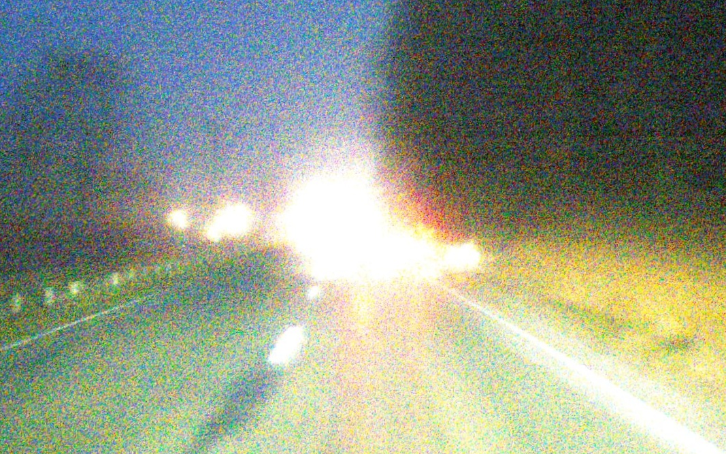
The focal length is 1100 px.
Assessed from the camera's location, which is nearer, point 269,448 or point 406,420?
point 269,448

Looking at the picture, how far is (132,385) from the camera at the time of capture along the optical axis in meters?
11.5

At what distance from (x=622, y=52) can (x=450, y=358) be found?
14692 millimetres

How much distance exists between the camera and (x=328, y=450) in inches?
327

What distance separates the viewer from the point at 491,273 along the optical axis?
34.6m

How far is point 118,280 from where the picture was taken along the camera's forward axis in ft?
86.7

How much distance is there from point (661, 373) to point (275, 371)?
15.6 ft

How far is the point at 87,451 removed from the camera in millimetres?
8148

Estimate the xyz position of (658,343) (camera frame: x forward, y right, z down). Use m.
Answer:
(13.89, 3.79, 1.42)

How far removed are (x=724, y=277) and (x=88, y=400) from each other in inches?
398

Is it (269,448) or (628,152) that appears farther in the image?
(628,152)

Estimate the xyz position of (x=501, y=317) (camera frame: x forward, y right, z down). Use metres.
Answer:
(19.85, 2.52, 1.57)

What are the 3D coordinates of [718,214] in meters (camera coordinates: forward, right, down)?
(20.73, 6.80, -0.22)

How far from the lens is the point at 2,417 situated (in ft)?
31.6

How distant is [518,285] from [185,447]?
21.1 meters

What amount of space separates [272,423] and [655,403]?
3.47 m

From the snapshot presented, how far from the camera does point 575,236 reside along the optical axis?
32.6 metres

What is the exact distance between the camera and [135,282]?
28561 millimetres

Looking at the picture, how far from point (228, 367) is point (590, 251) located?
56.6 ft

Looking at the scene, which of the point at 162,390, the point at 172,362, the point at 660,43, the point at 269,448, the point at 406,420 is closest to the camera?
the point at 269,448

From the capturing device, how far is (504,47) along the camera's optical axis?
36.3m

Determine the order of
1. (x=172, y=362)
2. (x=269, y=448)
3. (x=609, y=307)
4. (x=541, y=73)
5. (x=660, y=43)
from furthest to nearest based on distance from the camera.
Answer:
(x=541, y=73) → (x=660, y=43) → (x=609, y=307) → (x=172, y=362) → (x=269, y=448)
